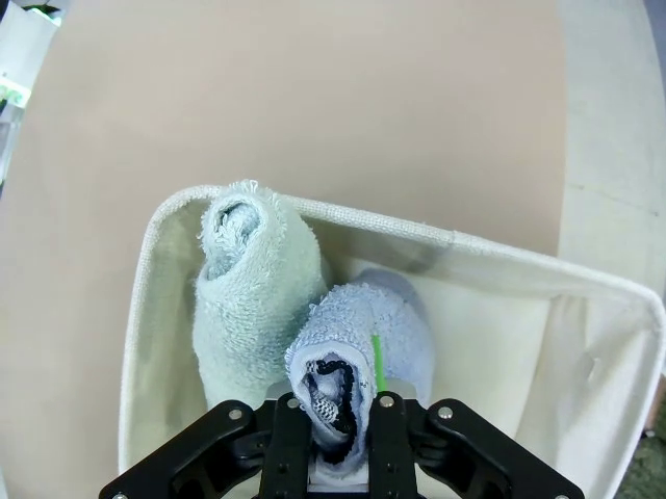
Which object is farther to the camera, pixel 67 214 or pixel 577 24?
pixel 577 24

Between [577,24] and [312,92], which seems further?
[577,24]

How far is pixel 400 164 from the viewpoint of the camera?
29.5 centimetres

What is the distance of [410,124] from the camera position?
0.295 m

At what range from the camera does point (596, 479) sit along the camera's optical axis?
0.526 feet

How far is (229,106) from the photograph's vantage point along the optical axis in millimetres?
306

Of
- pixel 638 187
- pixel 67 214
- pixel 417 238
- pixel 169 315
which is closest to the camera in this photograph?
pixel 417 238

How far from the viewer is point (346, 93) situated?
0.983 feet

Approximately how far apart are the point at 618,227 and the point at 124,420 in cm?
149.3

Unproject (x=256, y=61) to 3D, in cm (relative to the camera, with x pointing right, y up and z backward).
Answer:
(-7.1, 17.8, -30.6)

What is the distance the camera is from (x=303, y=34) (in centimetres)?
30.4

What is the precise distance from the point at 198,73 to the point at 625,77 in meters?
1.684

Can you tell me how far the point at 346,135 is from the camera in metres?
0.298

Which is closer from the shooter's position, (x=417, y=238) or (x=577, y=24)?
(x=417, y=238)

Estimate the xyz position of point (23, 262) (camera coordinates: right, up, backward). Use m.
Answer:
(-0.345, -0.004, -0.318)

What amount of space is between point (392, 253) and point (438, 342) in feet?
0.364

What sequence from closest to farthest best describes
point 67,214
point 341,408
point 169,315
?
1. point 341,408
2. point 169,315
3. point 67,214

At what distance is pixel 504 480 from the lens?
0.073 meters

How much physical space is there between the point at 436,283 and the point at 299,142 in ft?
0.517

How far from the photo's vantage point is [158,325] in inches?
7.14

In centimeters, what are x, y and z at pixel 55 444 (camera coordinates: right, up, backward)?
(-32.0, -21.3, -31.0)

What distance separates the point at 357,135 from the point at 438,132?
2.66 inches

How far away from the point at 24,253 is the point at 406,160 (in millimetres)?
408
